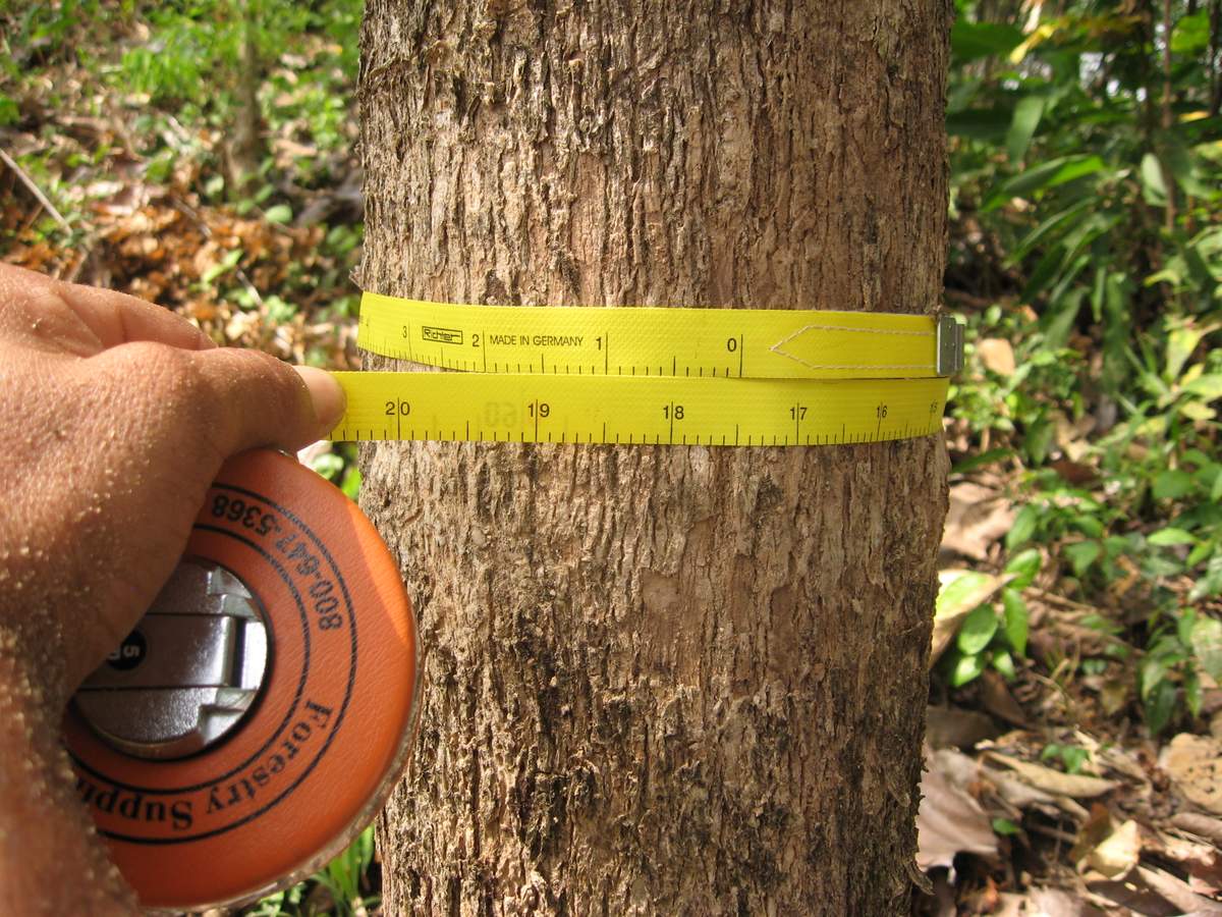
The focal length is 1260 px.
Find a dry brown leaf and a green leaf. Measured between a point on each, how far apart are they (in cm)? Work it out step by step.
Dry brown leaf: pixel (1056, 778), depth ≈ 86.3 cm
Green leaf: pixel (1045, 177), depth ≈ 114.8 cm
Gap across the image ≈ 48.2 cm
Depth gap = 114.8 − 86.3 = 28.5 cm
Distance = √(gap across the image² + depth gap²) = √(48.2² + 28.5²) = 56.0 cm
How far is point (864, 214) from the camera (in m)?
0.580
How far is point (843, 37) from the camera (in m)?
0.566
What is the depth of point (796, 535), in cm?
58.0
